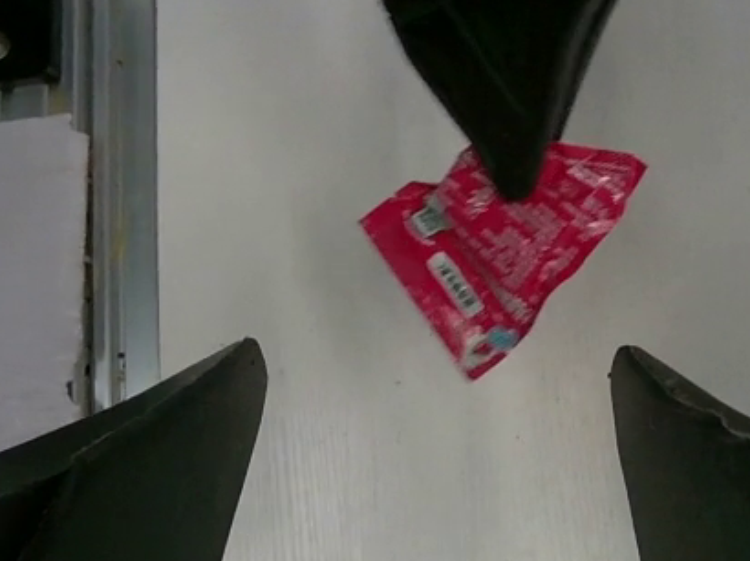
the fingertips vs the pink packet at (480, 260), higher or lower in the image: Lower.
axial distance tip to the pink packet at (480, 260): 0.102 metres.
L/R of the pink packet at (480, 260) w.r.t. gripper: Right.
